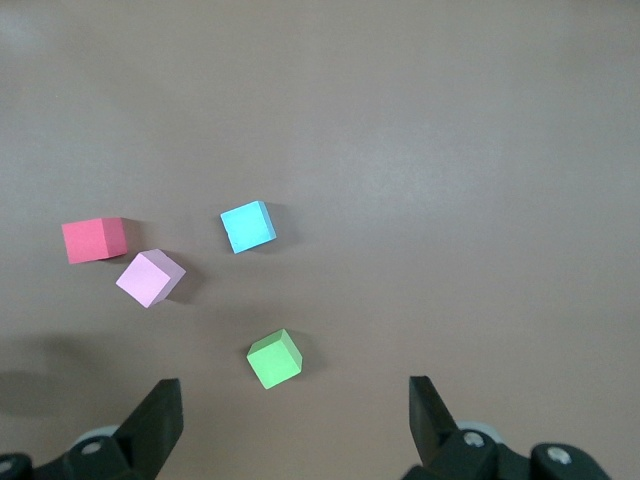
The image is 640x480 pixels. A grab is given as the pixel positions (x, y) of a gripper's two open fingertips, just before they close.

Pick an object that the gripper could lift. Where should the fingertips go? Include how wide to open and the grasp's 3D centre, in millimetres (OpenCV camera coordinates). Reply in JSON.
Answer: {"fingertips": [[254, 374], [301, 344]], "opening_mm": 89, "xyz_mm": [-69, 184, 604]}

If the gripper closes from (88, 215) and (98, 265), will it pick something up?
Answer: Yes

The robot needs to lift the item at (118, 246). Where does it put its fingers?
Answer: [[92, 213], [100, 266]]

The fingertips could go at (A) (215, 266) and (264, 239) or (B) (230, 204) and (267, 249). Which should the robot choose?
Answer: B

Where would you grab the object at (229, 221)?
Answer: [[244, 199], [257, 252]]

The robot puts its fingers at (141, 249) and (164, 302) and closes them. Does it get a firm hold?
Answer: Yes

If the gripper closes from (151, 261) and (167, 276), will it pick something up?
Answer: No

